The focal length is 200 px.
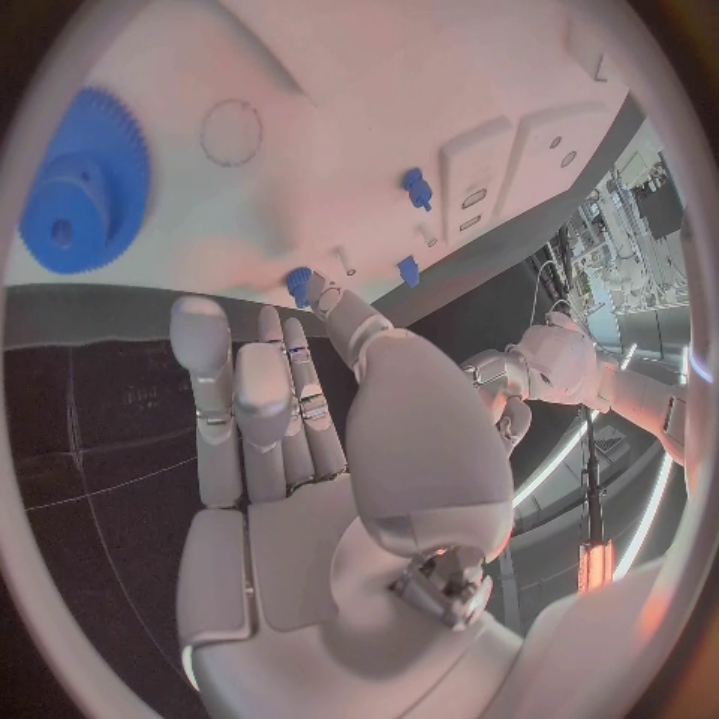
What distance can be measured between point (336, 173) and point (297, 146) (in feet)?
0.086

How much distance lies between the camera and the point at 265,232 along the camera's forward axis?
10.3cm

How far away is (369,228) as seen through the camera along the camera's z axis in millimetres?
139

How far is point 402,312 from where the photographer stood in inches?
17.00

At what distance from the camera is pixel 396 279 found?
251 mm

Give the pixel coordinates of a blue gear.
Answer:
[83, 180]

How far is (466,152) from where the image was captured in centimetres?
8.8

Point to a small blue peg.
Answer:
[300,283]

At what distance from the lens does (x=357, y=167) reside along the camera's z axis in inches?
3.48

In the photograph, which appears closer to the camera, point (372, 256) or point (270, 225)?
point (270, 225)

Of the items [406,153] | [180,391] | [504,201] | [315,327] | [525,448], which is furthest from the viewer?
[525,448]

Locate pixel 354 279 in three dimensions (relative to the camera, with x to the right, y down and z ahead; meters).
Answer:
(0.002, -0.067, 0.206)

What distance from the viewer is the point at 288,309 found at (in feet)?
0.658

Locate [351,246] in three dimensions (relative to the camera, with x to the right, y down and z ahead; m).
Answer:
(-0.001, -0.072, 0.152)

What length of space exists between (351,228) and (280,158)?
71mm

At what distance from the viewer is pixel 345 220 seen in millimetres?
123

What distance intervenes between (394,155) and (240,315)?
0.159 m

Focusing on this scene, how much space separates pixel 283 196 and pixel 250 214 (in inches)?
0.74
